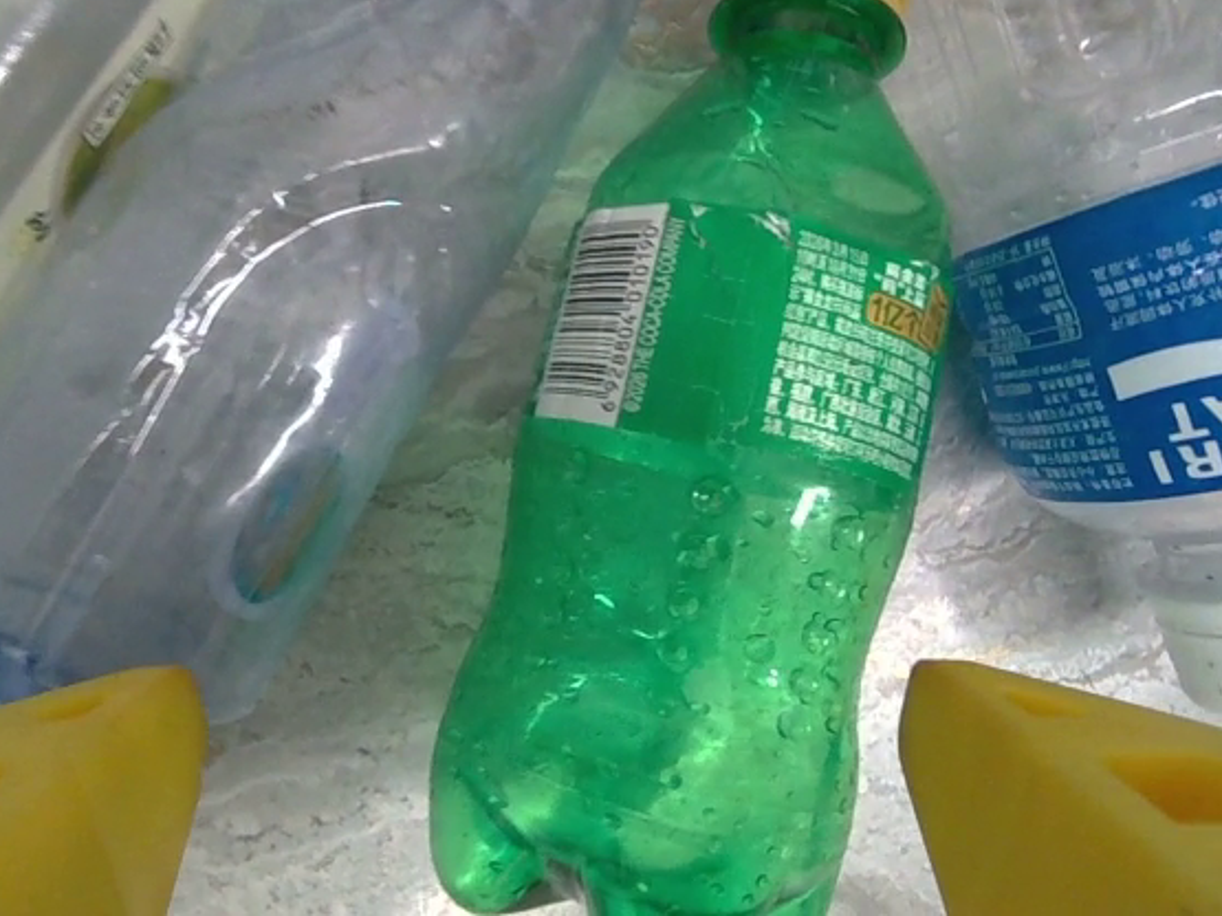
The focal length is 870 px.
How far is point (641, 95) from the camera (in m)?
0.172
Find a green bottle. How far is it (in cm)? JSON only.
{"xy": [703, 520], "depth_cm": 10.8}
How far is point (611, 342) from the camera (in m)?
0.116
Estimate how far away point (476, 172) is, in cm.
12.0
